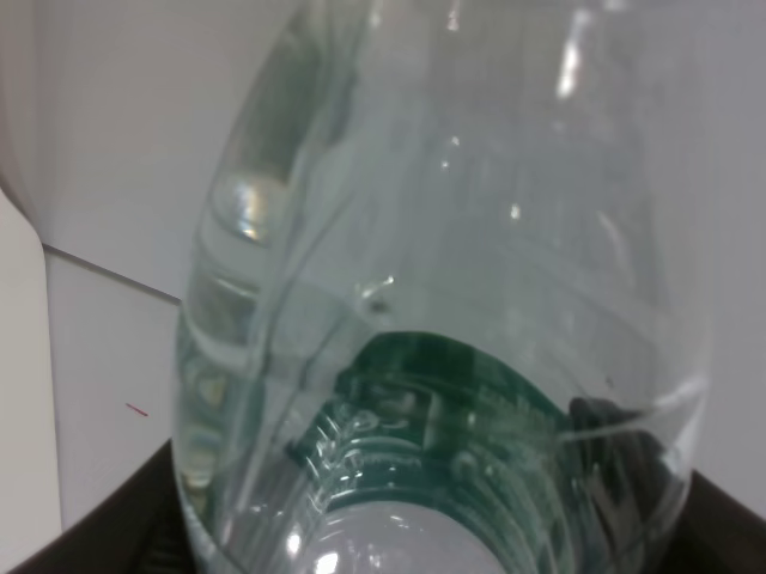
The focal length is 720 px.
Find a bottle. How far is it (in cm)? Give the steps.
Pixel: (443, 299)
Edge pixels: (188, 287), (704, 287)
Size in the image = 704 − 188 = 516 px
Physical size ≈ 19.9 cm
Distance = focal length × physical size ÷ size in the image = 720 × 19.9 ÷ 516 = 27.8 cm
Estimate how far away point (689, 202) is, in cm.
22.9
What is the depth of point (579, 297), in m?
0.26
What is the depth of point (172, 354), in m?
0.33
